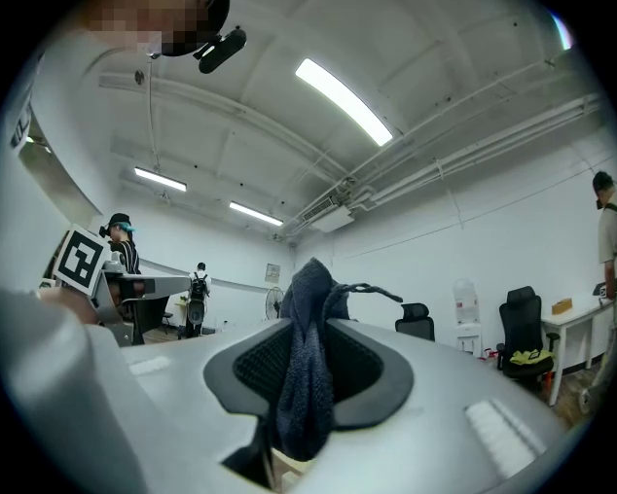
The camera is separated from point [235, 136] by 6.5 ft.
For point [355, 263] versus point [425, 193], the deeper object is point [355, 263].
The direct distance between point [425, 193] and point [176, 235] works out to 18.2 ft.
